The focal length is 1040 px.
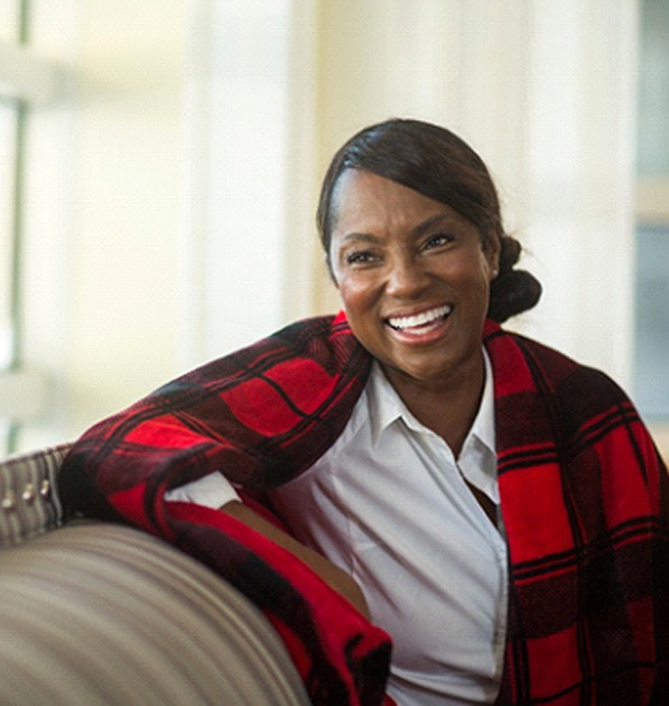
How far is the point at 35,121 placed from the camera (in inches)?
92.4

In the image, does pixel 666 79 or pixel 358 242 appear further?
pixel 666 79

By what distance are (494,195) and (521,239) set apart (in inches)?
37.3

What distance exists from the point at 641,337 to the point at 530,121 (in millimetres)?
600

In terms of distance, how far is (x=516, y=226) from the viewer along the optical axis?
2213 millimetres

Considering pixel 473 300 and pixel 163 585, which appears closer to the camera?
pixel 163 585

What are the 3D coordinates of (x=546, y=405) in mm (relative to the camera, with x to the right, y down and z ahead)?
(253, 62, 1238)

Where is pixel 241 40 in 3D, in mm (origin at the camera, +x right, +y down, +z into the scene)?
(-199, -668, 2215)

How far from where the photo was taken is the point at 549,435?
121 cm

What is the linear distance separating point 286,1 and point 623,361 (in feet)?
3.48

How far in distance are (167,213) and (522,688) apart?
143cm

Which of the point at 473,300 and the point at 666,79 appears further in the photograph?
the point at 666,79

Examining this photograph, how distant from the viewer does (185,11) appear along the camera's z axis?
88.3 inches

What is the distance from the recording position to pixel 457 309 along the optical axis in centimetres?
121

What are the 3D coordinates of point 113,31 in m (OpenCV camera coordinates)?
(-0.49, -0.71, 2.29)

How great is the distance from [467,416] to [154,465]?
0.53 metres

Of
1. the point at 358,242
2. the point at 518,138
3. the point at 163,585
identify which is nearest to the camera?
the point at 163,585

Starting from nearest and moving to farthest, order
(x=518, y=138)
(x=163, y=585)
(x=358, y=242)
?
(x=163, y=585) → (x=358, y=242) → (x=518, y=138)

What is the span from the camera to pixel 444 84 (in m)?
2.24

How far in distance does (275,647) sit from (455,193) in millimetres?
620

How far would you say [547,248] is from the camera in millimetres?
2250

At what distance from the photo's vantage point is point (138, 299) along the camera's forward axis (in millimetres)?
2268

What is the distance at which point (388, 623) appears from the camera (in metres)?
1.16
